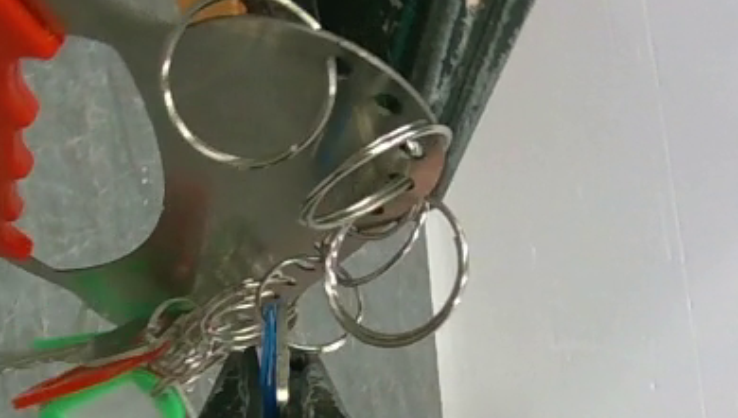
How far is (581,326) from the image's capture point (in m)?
0.80

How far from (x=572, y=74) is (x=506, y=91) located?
6.7 centimetres

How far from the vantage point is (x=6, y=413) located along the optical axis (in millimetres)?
381

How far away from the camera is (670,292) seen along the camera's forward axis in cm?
76.7

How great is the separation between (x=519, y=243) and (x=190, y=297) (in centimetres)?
71.8

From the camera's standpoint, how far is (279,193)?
13.7 centimetres

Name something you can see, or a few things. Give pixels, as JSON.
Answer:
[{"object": "keyring", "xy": [235, 322]}]

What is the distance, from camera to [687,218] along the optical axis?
77.1 centimetres

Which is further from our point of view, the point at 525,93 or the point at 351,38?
the point at 525,93

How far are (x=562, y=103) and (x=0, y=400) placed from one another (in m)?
0.62

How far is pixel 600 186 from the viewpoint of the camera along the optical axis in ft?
2.66

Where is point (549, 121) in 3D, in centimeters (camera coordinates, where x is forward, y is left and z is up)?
(84.4, -17.7, 8.5)

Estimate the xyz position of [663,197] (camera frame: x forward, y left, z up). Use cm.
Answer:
(78.3, -26.7, 0.9)

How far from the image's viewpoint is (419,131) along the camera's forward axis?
129 millimetres

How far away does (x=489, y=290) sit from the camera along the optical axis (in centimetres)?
84.5

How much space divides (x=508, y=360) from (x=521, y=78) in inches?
11.27

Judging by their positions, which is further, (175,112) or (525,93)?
(525,93)
